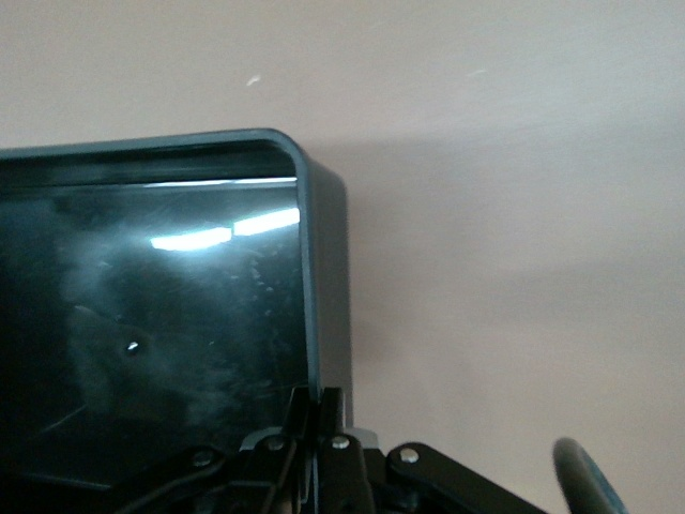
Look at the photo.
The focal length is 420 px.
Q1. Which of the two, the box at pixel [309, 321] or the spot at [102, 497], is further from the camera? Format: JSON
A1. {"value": "box at pixel [309, 321]"}

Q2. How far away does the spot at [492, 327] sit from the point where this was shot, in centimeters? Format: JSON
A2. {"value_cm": 28.7}

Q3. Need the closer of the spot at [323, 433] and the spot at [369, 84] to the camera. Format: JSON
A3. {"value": "spot at [323, 433]"}

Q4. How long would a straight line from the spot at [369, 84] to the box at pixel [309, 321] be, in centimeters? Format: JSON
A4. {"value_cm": 18.3}

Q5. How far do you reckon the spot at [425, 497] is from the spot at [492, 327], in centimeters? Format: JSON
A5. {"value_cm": 20.7}

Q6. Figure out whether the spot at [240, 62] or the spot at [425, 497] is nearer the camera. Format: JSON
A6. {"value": "spot at [425, 497]"}

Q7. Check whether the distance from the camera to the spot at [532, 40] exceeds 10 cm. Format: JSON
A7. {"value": true}

